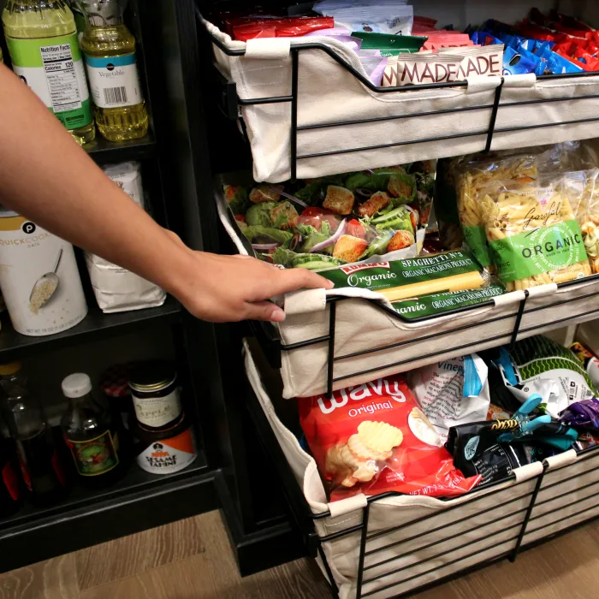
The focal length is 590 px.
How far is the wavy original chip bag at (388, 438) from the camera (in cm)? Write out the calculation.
Endpoints: (322, 477), (479, 477)
True size ≈ 21.5 cm
Size in pixels = 479 − 322 = 157 px
Depth = focal length × true size / size in pixels = 590 × 21.5 / 157 = 80.8 cm
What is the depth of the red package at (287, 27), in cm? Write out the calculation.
Endpoints: (228, 31), (334, 26)
True size ≈ 12.9 cm
Size in pixels = √((334 − 228)² + (31 − 26)²) = 106 px
Depth = focal length × true size / size in pixels = 590 × 12.9 / 106 = 71.8 cm
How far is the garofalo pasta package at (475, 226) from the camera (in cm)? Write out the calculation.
Endpoints: (532, 155), (481, 265)
True size ≈ 18.4 cm
Size in pixels = √((532 − 481)² + (265 − 155)²) = 121 px
Depth = focal length × true size / size in pixels = 590 × 18.4 / 121 = 89.7 cm
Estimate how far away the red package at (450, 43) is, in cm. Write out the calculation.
Endpoints: (421, 48), (472, 43)
True size ≈ 7.1 cm
Size in pixels = √((472 − 421)² + (48 − 43)²) = 51 px
Depth = focal length × true size / size in pixels = 590 × 7.1 / 51 = 82.1 cm
